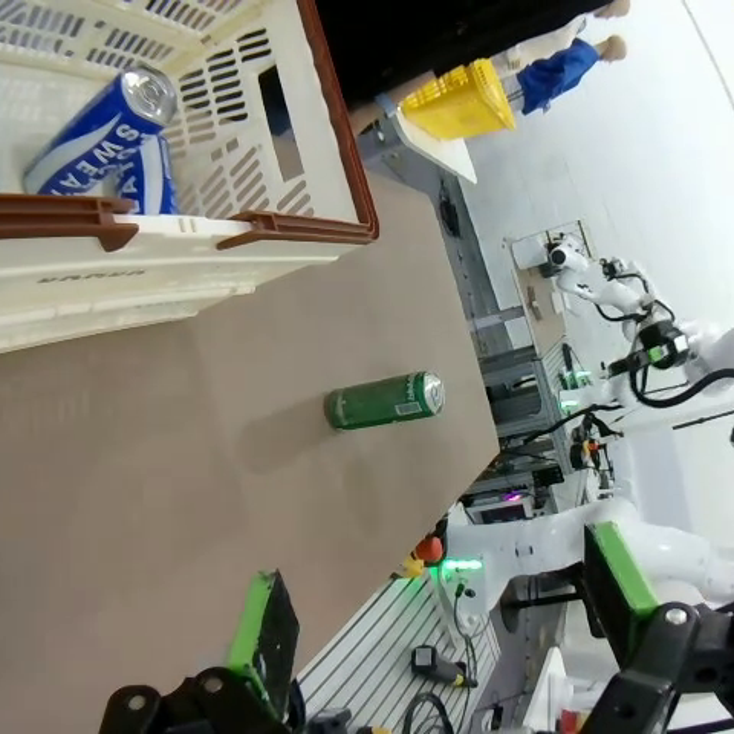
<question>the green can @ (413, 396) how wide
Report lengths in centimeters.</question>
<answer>4.8 cm</answer>
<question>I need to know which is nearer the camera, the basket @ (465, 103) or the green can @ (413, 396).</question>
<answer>the green can</answer>
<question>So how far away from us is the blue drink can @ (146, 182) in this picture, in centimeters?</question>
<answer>39.8 cm</answer>
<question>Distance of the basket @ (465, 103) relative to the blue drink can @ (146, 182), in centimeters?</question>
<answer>94.2 cm</answer>
